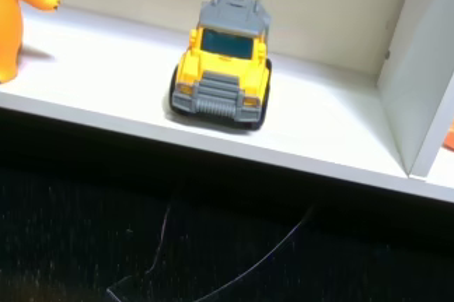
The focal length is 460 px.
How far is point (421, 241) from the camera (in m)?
0.399
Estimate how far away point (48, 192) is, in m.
0.354
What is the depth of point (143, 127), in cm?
29.2
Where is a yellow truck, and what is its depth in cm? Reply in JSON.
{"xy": [224, 69], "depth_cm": 27.5}
